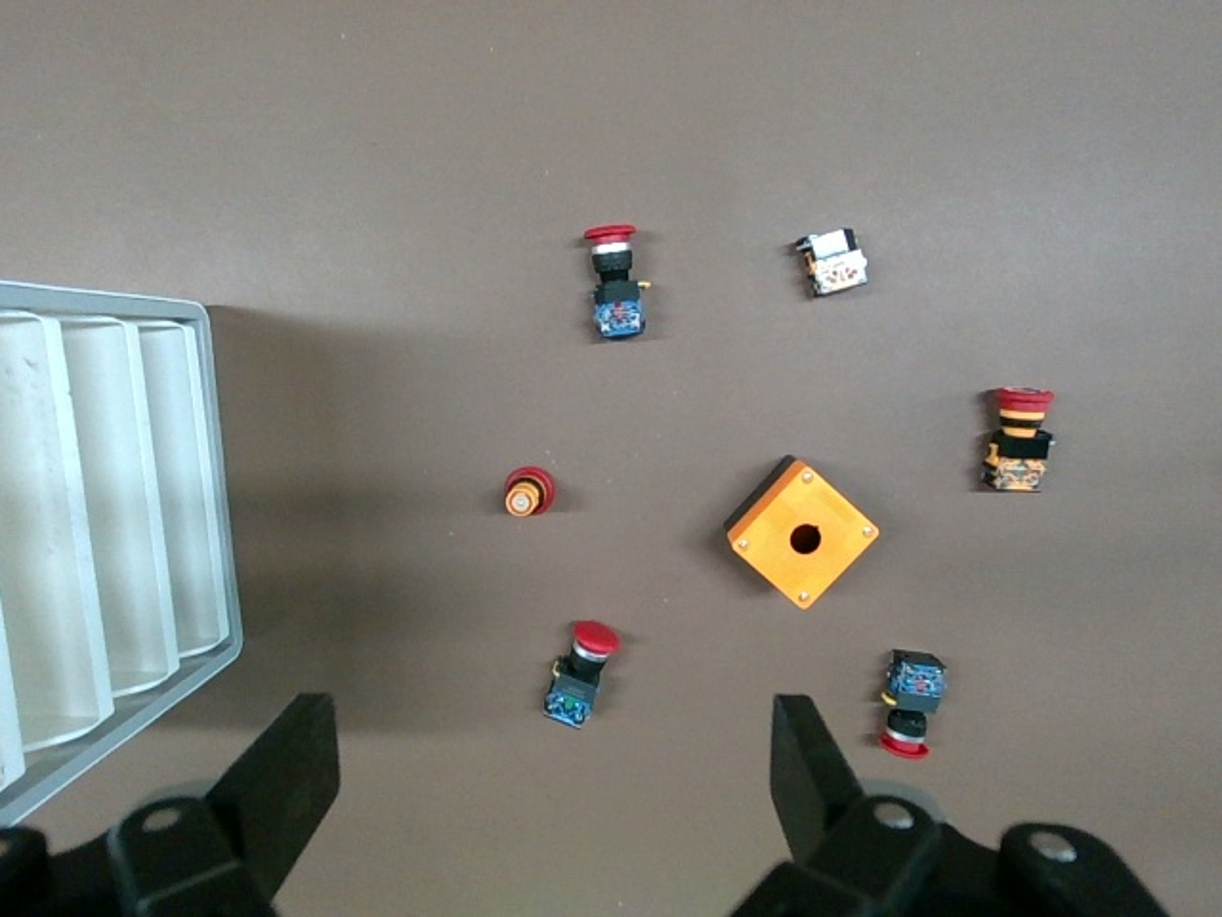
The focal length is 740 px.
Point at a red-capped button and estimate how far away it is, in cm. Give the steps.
Pixel: (596, 639)
Opposite edges: (574, 627), (617, 648)
Size in the image = √((617 - 574)² + (648 - 627)²) = 48 px
True size ≈ 3.7 cm
Distance from the camera = focal length × true size / size in the image = 740 × 3.7 / 48 = 57.0 cm
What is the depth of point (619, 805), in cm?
62.1
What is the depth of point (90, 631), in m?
0.443
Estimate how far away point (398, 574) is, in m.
0.596
